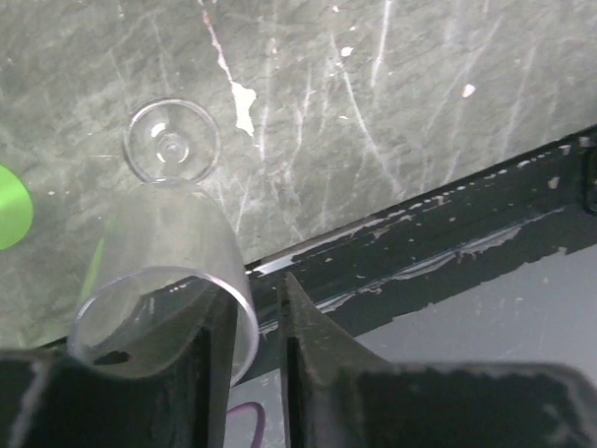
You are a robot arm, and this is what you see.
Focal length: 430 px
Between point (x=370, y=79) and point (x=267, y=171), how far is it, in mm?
102 millimeters
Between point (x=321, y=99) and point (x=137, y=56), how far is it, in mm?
130 millimeters
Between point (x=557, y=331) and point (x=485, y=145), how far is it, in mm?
265 millimeters
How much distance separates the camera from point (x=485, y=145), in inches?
14.3 inches
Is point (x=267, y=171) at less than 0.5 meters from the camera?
yes
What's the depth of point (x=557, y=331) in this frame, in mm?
493 millimeters
